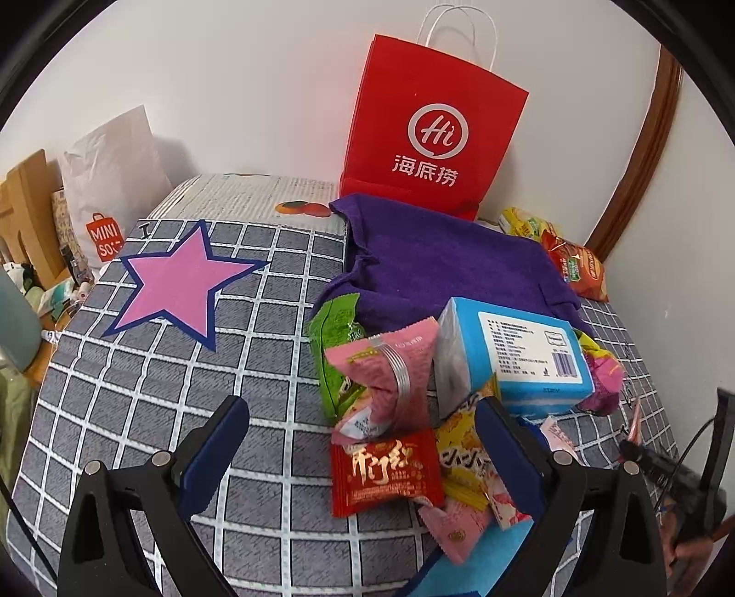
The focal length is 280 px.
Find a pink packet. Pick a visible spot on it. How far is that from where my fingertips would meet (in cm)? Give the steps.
Where the fingertips would meet: at (361, 392), depth ≈ 13.1 cm
Pink packet: at (381, 411), depth ≈ 16.6 cm
Forward = object depth - fingertip depth = 16.6 - 13.1 = 3.5 cm
Right of the fingertips ≈ 1.2 cm
Down from the fingertips ≈ 2.2 cm
Total distance = sqrt(forward^2 + right^2 + down^2) = sqrt(3.5^2 + 1.2^2 + 2.2^2) = 4.3 cm
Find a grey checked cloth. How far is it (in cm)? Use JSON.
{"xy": [274, 498], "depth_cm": 14.9}
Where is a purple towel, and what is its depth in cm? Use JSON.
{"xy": [412, 257], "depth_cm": 35.1}
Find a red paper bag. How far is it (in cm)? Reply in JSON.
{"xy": [435, 121], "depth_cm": 30.0}
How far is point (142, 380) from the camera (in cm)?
17.2
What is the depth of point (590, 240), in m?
0.580
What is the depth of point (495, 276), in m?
0.373
